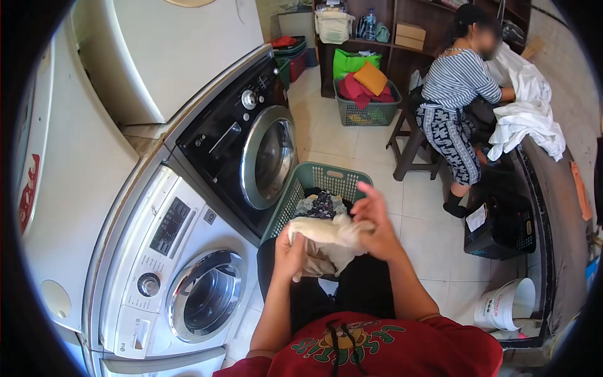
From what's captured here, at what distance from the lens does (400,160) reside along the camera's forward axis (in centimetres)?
124.1

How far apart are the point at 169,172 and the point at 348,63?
5.677 feet

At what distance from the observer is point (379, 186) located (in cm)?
129.2

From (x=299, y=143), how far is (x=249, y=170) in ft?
3.385

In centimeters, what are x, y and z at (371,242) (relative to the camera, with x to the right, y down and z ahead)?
(9.1, 9.7, 28.3)

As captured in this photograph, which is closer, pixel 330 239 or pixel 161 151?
pixel 330 239

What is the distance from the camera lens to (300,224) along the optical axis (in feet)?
1.118

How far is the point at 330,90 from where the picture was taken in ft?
6.308

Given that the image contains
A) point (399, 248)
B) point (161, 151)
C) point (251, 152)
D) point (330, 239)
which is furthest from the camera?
point (251, 152)

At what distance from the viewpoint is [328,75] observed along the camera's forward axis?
1.968m

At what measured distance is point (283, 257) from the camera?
1.098ft

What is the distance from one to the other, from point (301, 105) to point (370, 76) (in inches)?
33.59

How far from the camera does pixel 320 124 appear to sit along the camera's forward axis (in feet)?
5.792

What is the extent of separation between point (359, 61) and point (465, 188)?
1401 mm

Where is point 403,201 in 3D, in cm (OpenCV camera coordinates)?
(60.9, 14.4, 121.2)

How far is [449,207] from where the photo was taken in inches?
41.08

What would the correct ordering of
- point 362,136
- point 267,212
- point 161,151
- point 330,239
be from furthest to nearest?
1. point 362,136
2. point 267,212
3. point 161,151
4. point 330,239

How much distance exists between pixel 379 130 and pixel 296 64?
1.391 metres

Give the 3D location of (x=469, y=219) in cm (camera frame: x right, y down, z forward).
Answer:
(97.2, 24.6, 89.1)

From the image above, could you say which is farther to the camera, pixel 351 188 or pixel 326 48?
pixel 326 48

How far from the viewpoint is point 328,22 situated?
1212mm

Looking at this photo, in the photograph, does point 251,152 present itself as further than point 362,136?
No

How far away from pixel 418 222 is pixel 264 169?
3.324ft
